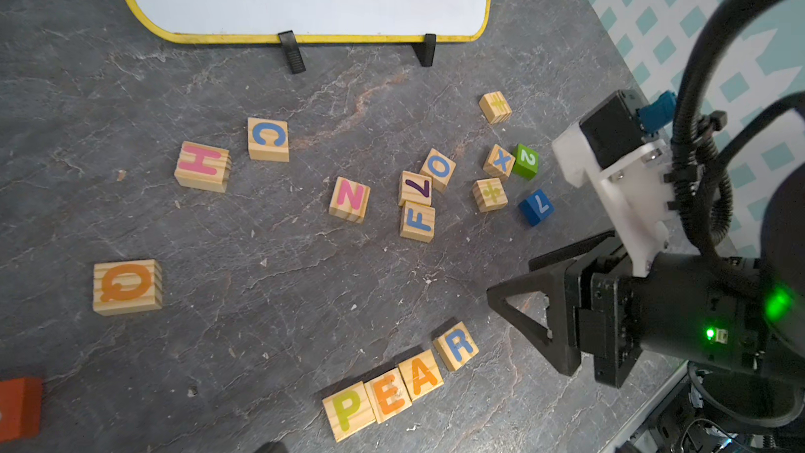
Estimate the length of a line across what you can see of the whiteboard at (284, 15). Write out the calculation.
Real size ~ 34.2 cm
Edges: (135, 15), (487, 15)
Size in pixels = 487 - 135 = 352 px
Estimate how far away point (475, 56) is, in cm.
43.7
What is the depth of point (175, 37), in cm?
26.0
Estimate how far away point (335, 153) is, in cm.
31.5
